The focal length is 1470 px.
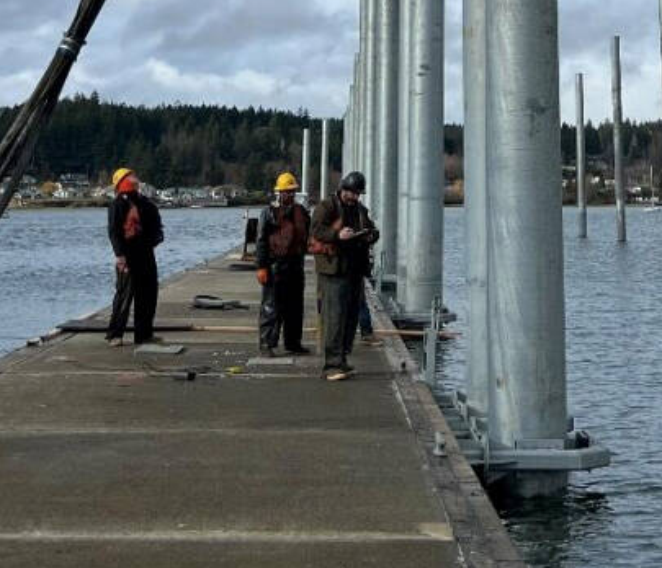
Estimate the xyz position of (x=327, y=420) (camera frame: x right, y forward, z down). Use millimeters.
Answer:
(-25, 10648, 987)

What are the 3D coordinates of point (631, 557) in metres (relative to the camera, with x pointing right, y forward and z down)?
(2.04, 10.13, 1.86)

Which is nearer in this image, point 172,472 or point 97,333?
point 172,472

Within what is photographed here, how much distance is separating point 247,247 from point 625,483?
24.2m

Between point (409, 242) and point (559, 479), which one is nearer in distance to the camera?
point (559, 479)

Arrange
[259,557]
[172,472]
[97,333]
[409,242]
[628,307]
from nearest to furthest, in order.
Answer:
[259,557], [172,472], [97,333], [409,242], [628,307]

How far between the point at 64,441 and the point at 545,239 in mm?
3477

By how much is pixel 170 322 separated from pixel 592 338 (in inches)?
394

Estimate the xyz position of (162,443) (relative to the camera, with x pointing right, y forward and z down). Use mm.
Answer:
(-1114, 9690, 1055)

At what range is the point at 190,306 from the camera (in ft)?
73.3

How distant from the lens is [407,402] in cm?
1159

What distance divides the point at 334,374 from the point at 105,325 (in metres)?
6.17

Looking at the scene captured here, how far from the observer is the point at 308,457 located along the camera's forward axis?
9.14 meters

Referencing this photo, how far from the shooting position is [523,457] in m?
10.2

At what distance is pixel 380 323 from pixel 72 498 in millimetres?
12423

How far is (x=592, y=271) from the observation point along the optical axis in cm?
5172

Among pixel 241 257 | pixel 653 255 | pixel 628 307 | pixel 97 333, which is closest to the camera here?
pixel 97 333

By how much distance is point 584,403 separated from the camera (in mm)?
17958

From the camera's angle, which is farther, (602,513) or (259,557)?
(602,513)

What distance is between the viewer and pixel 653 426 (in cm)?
1604

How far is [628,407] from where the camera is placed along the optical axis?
17684 mm

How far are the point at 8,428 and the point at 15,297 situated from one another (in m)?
29.2

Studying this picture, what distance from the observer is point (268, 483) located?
8.31m
